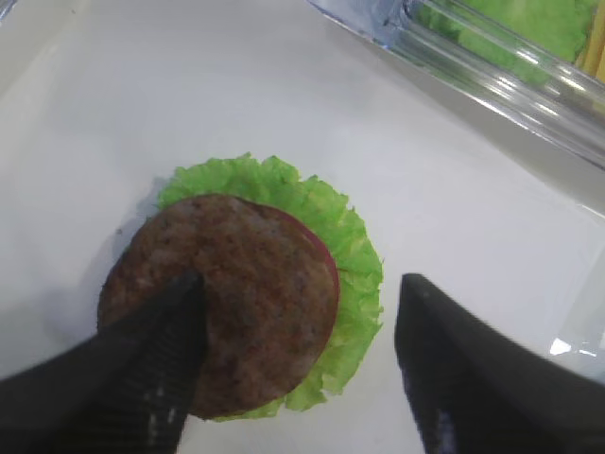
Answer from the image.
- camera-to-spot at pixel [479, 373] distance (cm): 7.3
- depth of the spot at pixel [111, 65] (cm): 22.4
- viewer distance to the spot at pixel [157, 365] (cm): 8.6
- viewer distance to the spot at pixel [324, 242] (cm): 21.2
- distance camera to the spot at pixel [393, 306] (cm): 23.5
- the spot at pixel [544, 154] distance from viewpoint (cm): 25.2
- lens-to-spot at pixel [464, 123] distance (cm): 25.2
